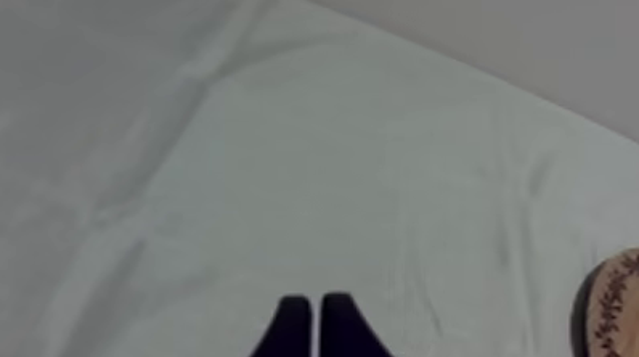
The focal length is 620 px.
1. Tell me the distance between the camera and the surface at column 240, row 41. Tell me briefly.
It's 19.3 inches away.
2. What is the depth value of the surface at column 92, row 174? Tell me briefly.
Estimated at 14.0 inches.
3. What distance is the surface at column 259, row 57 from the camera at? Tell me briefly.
Estimated at 19.1 inches.
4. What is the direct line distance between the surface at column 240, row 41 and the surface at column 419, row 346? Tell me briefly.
That's roughly 11.1 inches.
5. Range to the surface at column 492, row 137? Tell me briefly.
It's 19.9 inches away.
